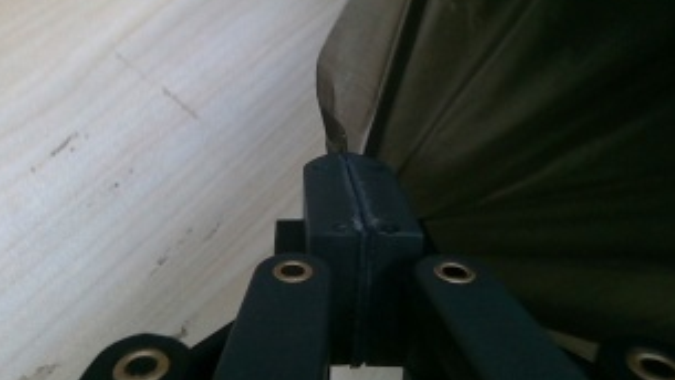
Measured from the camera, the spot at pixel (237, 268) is 17.2 cm away.
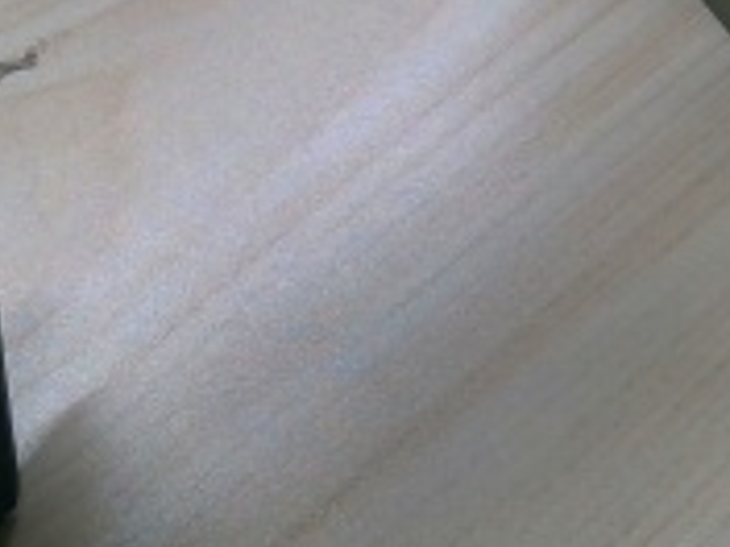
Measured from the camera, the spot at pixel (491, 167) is 11.4 cm away.
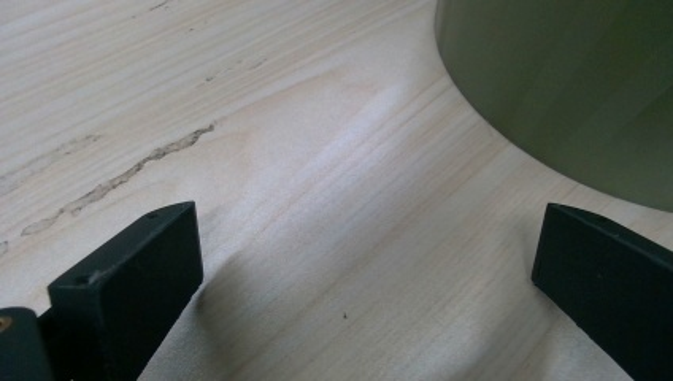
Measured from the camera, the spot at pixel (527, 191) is 11.1 cm away.
